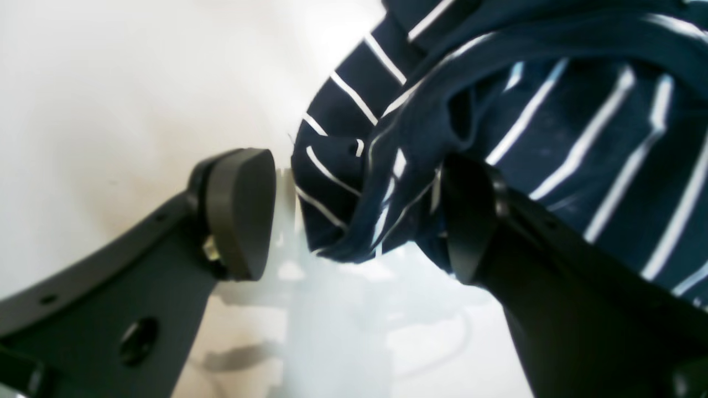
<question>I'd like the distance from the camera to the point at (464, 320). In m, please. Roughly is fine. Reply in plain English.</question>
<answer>Relative to the camera, the point at (464, 320) sits at a depth of 0.19 meters.</answer>
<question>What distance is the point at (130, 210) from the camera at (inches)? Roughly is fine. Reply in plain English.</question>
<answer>From where the picture was taken, the point at (130, 210) is about 7 inches away.</answer>
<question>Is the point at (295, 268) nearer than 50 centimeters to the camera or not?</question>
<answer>yes</answer>
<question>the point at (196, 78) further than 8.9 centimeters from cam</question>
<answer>yes</answer>
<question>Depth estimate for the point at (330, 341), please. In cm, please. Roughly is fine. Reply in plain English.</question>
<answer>Measured from the camera, the point at (330, 341) is 20 centimeters away.</answer>
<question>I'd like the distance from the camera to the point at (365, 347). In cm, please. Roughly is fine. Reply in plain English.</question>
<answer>The camera is separated from the point at (365, 347) by 20 centimeters.</answer>
